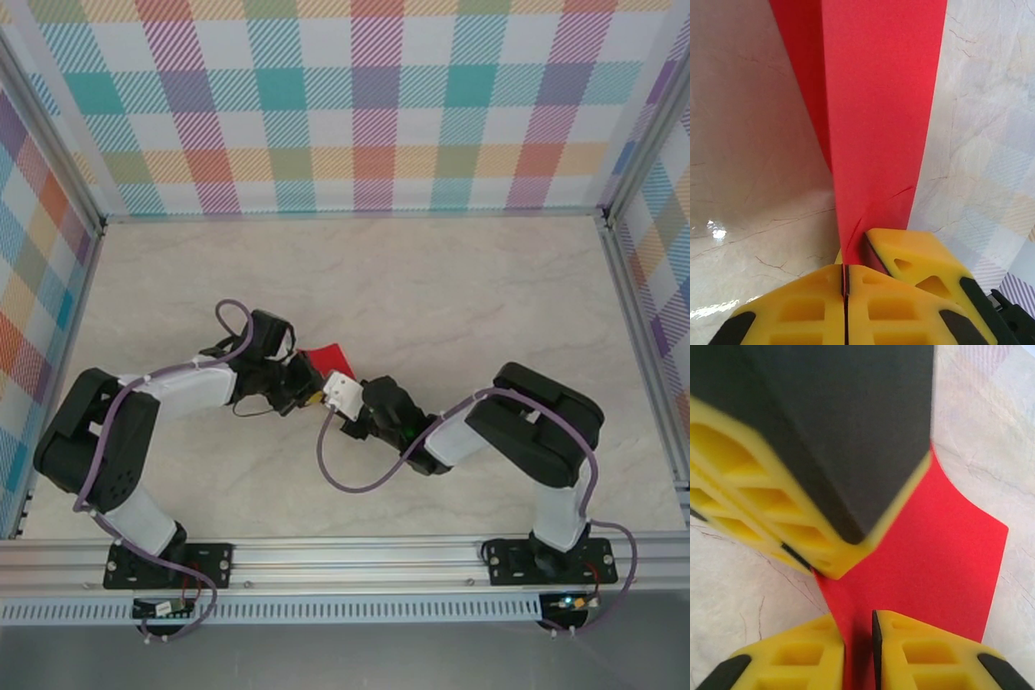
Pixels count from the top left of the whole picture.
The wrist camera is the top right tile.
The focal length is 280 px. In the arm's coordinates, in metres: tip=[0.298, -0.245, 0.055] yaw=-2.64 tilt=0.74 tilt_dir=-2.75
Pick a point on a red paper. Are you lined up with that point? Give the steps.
Red paper: at (880, 108)
Spot straight below the gripper: (785, 225)
Gap right in the picture ≈ 0.044 m
Gap up in the picture ≈ 0.042 m
Picture right, in the arm's axes = (cos(yaw), sin(yaw)) = (cos(-2.64), sin(-2.64)) = (-0.877, -0.481)
Picture up, in the arm's axes = (-sin(yaw), cos(yaw)) = (0.481, -0.877)
Move = gap right × picture right + gap up × picture up = 0.044 × (-0.877, -0.481) + 0.042 × (0.481, -0.877) = (-0.018, -0.058) m
New position = tip + move = (0.298, -0.245) + (-0.018, -0.058) = (0.280, -0.303) m
Distance to move = √((-0.018)² + (-0.058)²) = 0.061 m
Lined up (within 0.02 m)? 0.061 ≥ 0.02, so no
